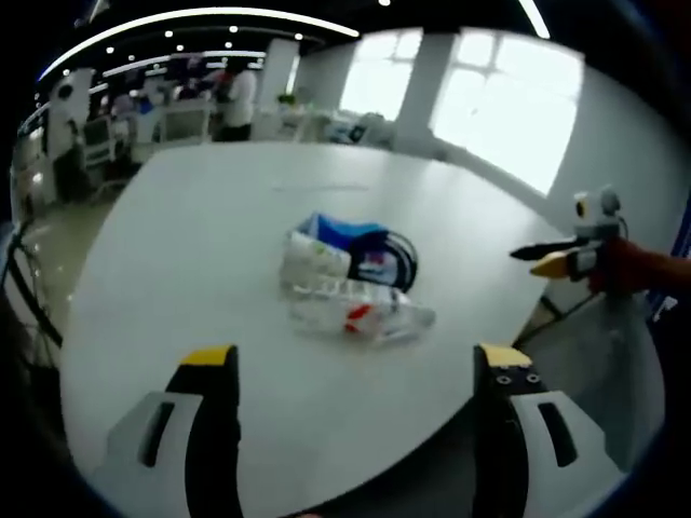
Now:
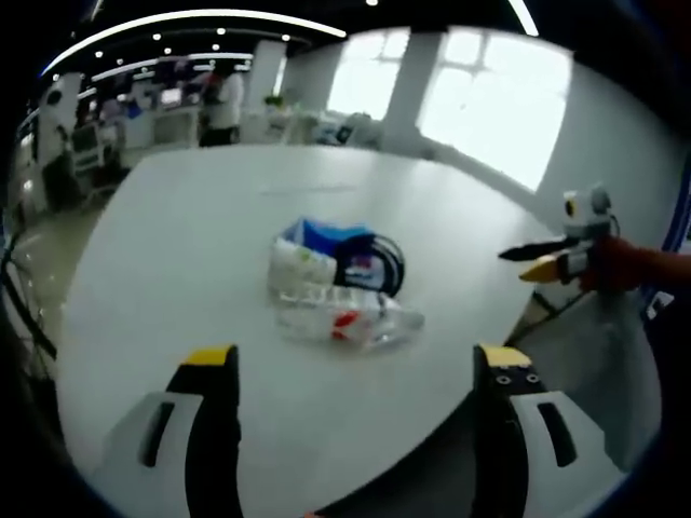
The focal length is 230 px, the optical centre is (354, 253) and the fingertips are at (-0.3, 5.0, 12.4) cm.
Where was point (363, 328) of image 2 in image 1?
[375, 321]
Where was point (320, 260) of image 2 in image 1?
[334, 254]
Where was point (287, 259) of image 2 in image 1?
[302, 252]
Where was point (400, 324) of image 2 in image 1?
[411, 319]
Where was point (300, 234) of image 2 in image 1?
[315, 229]
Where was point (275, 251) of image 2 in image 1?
[290, 245]
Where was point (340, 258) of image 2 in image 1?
[354, 253]
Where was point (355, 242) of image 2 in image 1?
[369, 238]
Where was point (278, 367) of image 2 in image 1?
[287, 360]
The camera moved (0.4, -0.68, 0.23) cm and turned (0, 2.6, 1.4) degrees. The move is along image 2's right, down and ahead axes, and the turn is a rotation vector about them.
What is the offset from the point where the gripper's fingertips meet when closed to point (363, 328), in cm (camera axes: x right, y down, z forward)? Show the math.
Same point in image 1: (375, 321)
Lens distortion: small
Without the rotation = (375, 321) rotated by (0, -2.6, -1.4) degrees = (366, 320)
Disparity in y = 320 - 328 = -8 px, too small to triangulate
Depth by eye: about 24.1 cm
Right of the camera: about 1.0 cm
Down from the camera: about 8.1 cm
From the fingertips = (right, down, depth) - fingertips = (1.0, 8.1, 24.1) - (-0.3, 5.0, 12.4) = (1.3, 3.1, 11.7) cm
Between the fingers? no
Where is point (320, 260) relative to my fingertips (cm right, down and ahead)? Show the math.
Same point in image 1: (334, 254)
Lens distortion: small
Without the rotation = (334, 254) rotated by (0, -2.6, -1.4) degrees = (323, 255)
Disparity in y = 255 - 260 = -5 px, too small to triangulate
Depth by eye: about 28.6 cm
Right of the camera = (x - centre x) * depth / focal length = (320 - 354) * 28.6 / 230 = -4.2 cm
Down from the camera = (y - centre y) * depth / focal length = (260 - 253) * 28.6 / 230 = 0.9 cm
From the fingertips = (right, down, depth) - fingertips = (-4.2, 0.9, 28.6) - (-0.3, 5.0, 12.4) = (-3.9, -4.1, 16.2) cm
Between the fingers? no
